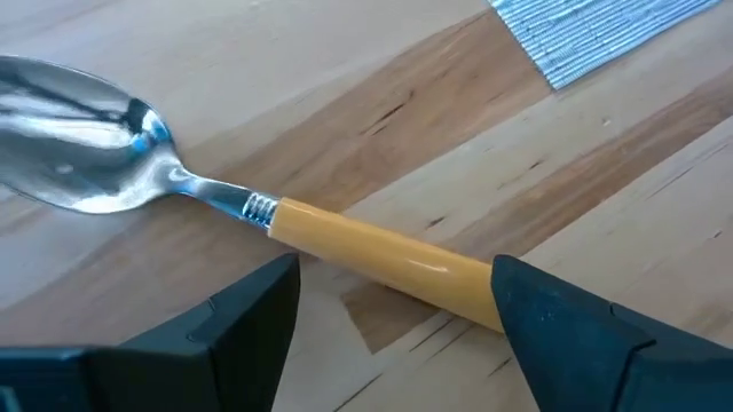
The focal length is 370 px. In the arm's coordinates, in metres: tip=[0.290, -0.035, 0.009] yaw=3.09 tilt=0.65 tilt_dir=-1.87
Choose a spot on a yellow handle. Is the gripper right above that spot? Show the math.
Yellow handle: at (379, 258)
Spot straight below the gripper: (402, 274)
Error right in the image ≈ -0.006 m
Error up in the image ≈ 0.005 m
Image right, in the arm's axes = (cos(yaw), sin(yaw)) = (cos(3.09), sin(3.09)) = (-0.999, 0.052)
Image up, in the arm's axes = (-sin(yaw), cos(yaw)) = (-0.052, -0.999)
Move = error right × image right + error up × image up = -0.006 × (-0.999, 0.052) + 0.005 × (-0.052, -0.999) = (0.006, -0.005) m
New position = tip + move = (0.290, -0.035) + (0.006, -0.005) = (0.296, -0.040) m
Distance to move = √(0.006² + (-0.005)²) = 0.008 m
Lined up (within 0.02 m)? 0.008 < 0.02, so yes
